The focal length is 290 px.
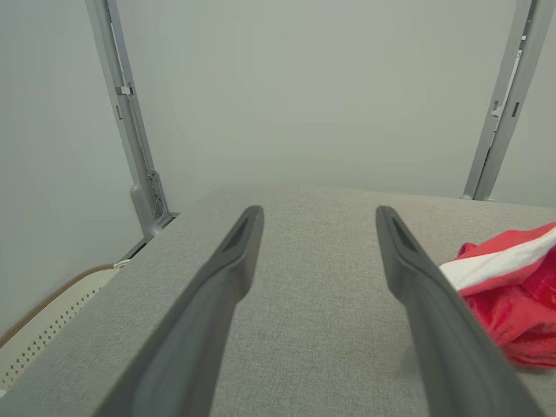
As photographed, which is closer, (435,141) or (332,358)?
(332,358)

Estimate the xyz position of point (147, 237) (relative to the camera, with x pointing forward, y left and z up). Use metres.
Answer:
(0.908, 0.394, -0.087)

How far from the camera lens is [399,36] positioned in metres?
0.603

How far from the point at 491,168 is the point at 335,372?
734mm

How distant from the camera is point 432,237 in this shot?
1.200ft

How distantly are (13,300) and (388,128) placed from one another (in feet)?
2.855

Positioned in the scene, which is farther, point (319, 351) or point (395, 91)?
point (395, 91)

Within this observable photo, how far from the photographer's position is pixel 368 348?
0.247 m

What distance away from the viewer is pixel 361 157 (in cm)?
76.5

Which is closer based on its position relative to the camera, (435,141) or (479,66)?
(479,66)

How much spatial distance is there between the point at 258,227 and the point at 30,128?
64.4 cm

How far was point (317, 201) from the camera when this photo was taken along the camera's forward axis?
18.82 inches

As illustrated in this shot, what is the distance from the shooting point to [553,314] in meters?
0.203

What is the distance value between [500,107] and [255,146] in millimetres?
639

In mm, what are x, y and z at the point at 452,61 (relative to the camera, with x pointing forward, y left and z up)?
(598, -402, 340)

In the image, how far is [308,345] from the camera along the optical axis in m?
0.257

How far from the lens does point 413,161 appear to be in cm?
73.4

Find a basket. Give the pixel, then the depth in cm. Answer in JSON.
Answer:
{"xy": [35, 336], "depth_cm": 56.4}
